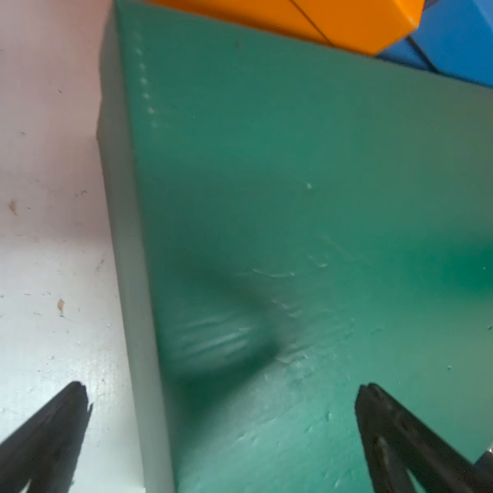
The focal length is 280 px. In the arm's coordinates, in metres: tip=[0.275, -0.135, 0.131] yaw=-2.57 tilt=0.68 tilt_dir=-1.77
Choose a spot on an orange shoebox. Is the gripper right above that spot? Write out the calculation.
Orange shoebox: at (361, 26)
Spot straight below the gripper: (209, 389)
Offset right in the picture ≈ 0.107 m
Offset up in the picture ≈ 0.168 m
Picture right, in the arm's axes = (cos(yaw), sin(yaw)) = (cos(-2.57), sin(-2.57)) = (-0.841, -0.541)
Picture up, in the arm's axes = (-sin(yaw), cos(yaw)) = (0.541, -0.841)
Move = offset right * picture right + offset up * picture up = 0.107 * (-0.841, -0.541) + 0.168 * (0.541, -0.841) = (0.001, -0.199) m
New position = tip + move = (0.275, -0.135) + (0.001, -0.199) = (0.276, -0.334) m
Distance to move = sqrt(0.001^2 + (-0.199)^2) = 0.199 m
Lined up (within 0.02 m)? 0.199 >= 0.02, so no
